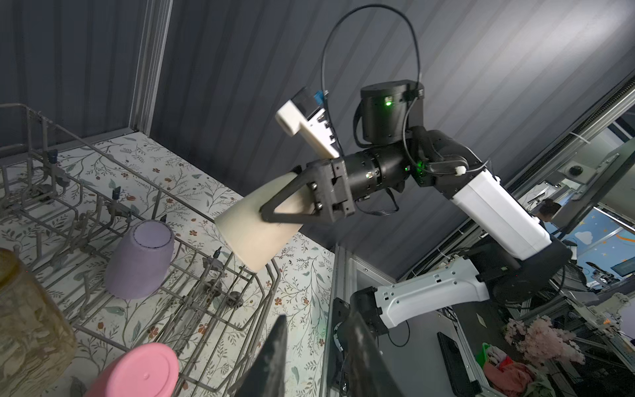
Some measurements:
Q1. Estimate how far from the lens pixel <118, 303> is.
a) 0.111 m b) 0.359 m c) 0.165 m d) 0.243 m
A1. b

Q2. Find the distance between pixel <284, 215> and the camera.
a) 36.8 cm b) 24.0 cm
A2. b

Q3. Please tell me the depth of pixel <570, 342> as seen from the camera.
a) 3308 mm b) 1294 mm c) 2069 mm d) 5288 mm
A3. c

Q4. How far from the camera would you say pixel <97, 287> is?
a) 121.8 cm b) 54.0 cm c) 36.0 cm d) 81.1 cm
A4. c

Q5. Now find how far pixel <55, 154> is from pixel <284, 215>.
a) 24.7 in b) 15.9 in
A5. b

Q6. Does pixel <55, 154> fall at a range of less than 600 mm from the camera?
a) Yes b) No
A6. a

